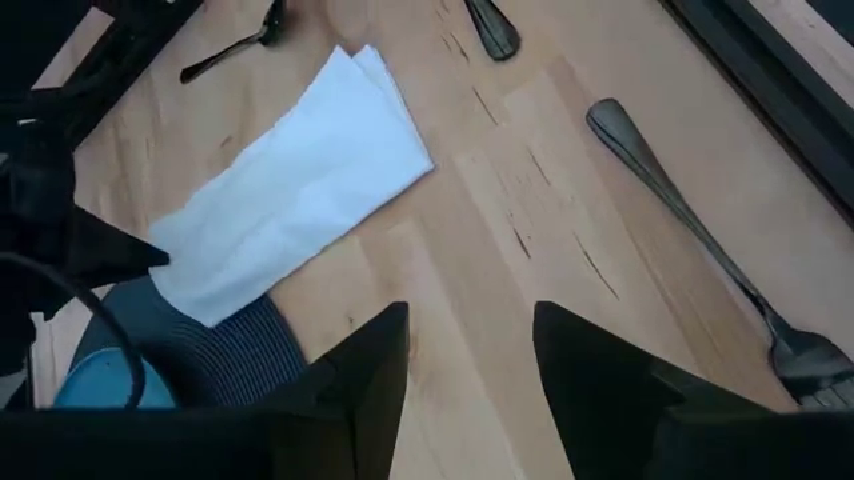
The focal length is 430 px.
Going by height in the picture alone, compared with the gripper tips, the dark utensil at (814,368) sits lower.
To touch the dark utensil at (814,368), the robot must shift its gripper 5.8 inches right, 2.2 inches down and 2.0 inches forward.
